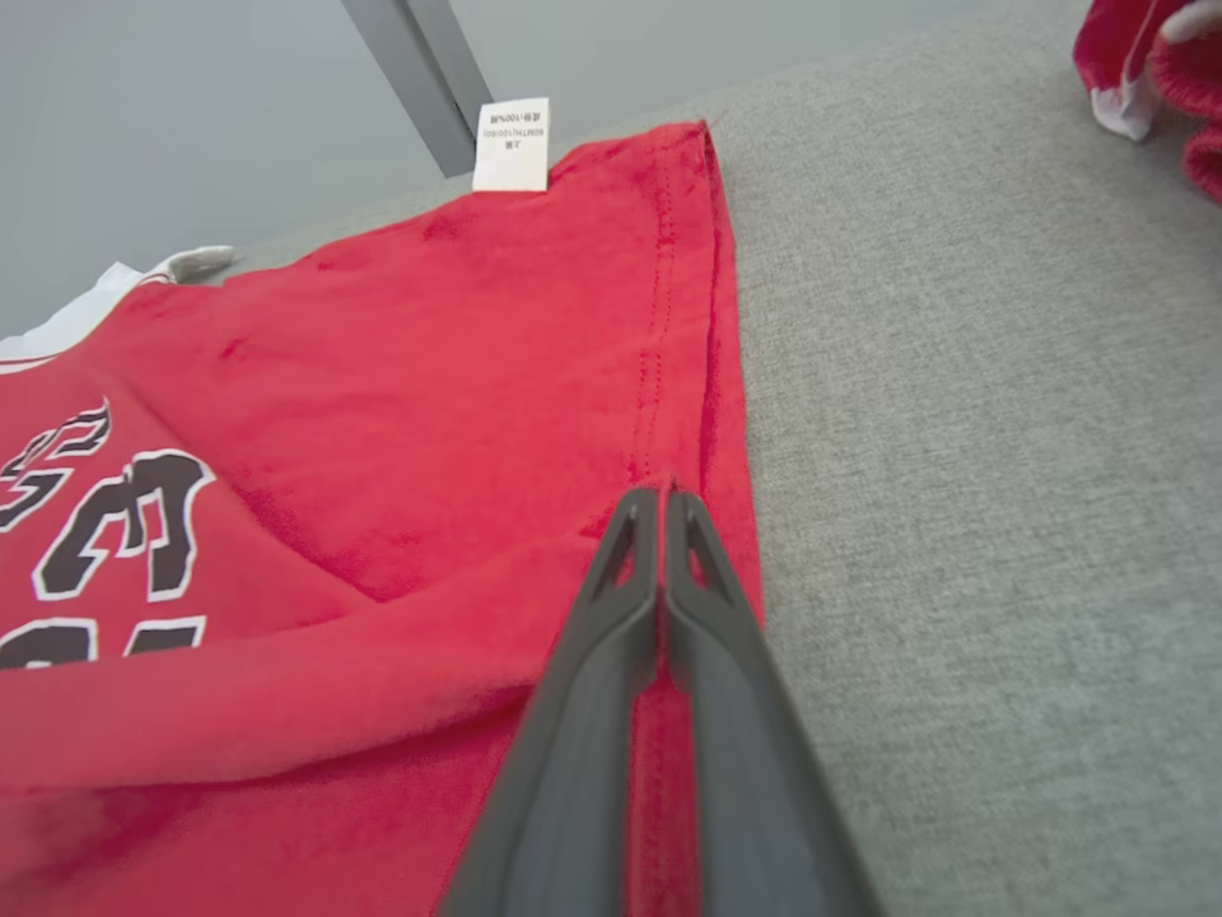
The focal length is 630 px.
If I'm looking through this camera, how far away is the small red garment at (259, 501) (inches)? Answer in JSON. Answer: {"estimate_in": 6.8}
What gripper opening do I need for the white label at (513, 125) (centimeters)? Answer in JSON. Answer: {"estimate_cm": 2.5}
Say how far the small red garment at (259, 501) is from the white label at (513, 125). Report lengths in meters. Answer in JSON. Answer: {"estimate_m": 0.147}
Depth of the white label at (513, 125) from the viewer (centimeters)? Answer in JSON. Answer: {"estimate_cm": 21.7}
